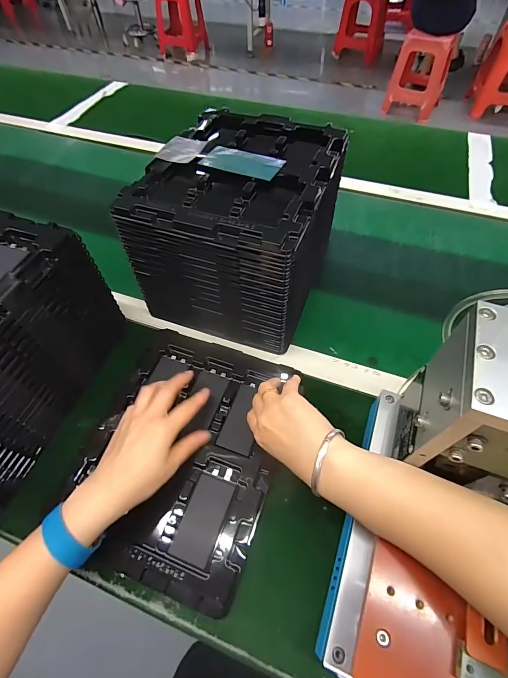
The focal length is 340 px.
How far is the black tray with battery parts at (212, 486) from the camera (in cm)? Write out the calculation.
Opposite edges: (214, 344), (140, 583)
Real span ≈ 29.8 cm
Span in the image = √((214 − 140)² + (583 − 344)²) = 250 px
Depth = focal length × real span ÷ span in the image = 340 × 29.8 ÷ 250 = 40.5 cm
